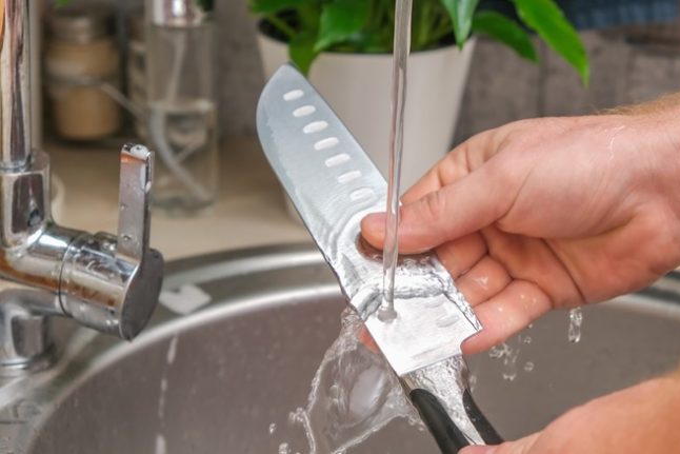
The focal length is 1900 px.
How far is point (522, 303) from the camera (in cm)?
128.2
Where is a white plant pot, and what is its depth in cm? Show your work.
Location: (374, 99)
Edge pixels: (262, 57), (456, 120)
Apparent size = sqrt((456 - 262)^2 + (120 - 57)^2) = 204 px
Physical size: about 15.5 cm
Depth = focal length * physical size / apparent size = 1900 * 15.5 / 204 = 144.4 cm
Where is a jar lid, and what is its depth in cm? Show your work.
Location: (80, 23)
Edge pixels: (47, 24), (112, 22)
Apparent size = sqrt((112 - 47)^2 + (24 - 22)^2) = 65 px
Physical size: about 5.2 cm
Depth = focal length * physical size / apparent size = 1900 * 5.2 / 65 = 152.0 cm
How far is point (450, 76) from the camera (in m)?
1.46
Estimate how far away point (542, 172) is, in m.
1.24
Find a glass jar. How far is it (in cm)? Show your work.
Location: (82, 73)
Edge pixels: (77, 6), (86, 139)
Apparent size = sqrt((86 - 77)^2 + (139 - 6)^2) = 133 px
Physical size: about 10.9 cm
Depth = focal length * physical size / apparent size = 1900 * 10.9 / 133 = 155.7 cm
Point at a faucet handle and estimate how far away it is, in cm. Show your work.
Location: (116, 262)
Edge pixels: (99, 330), (143, 146)
Apparent size = sqrt((143 - 99)^2 + (330 - 146)^2) = 189 px
Physical size: about 11.9 cm
Depth = focal length * physical size / apparent size = 1900 * 11.9 / 189 = 119.6 cm
